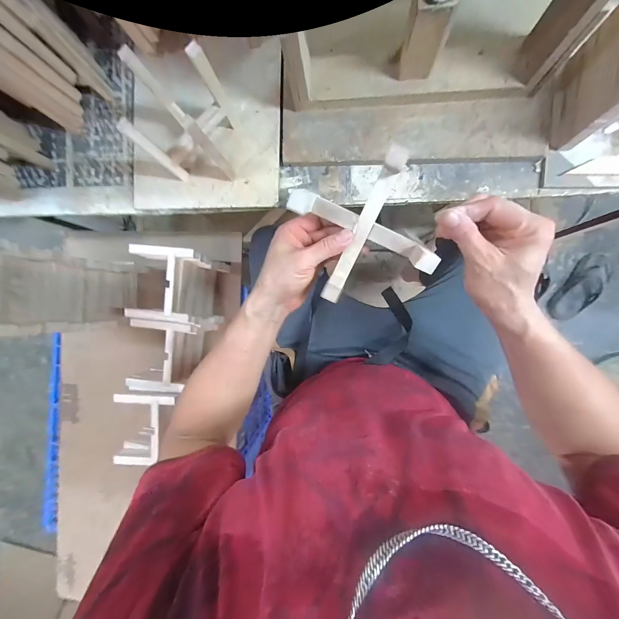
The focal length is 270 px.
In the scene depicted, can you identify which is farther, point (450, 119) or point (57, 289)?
point (57, 289)

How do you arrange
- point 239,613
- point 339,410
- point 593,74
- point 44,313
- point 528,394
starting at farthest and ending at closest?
point 44,313, point 593,74, point 528,394, point 339,410, point 239,613

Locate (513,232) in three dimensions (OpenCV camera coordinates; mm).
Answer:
(189, -72, 250)

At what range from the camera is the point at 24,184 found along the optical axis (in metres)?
0.556

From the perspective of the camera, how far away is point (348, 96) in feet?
1.536

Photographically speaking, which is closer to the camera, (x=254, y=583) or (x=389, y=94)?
(x=254, y=583)

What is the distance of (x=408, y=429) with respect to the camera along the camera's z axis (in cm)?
26.0

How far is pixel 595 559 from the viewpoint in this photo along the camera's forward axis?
156mm

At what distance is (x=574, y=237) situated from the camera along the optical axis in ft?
3.292

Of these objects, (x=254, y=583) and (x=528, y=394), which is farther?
(x=528, y=394)

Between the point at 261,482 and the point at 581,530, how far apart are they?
219 mm

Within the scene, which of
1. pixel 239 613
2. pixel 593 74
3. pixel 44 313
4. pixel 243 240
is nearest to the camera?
pixel 239 613

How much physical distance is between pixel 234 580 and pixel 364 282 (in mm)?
1061

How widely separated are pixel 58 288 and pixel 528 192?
36.83 inches

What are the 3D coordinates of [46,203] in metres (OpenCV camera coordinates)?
(-0.564, -0.227, 0.576)

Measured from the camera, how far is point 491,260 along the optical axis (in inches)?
10.25

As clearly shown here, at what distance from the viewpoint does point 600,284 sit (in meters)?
0.991

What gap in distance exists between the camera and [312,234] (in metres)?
0.337

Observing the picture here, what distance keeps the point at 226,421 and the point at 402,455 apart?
22.5 cm

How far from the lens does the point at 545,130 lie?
1.490 ft

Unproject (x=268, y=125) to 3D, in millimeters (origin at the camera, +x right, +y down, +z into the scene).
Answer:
(-77, -348, 507)

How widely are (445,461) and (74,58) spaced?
2.611ft

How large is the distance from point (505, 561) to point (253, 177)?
57.8 centimetres
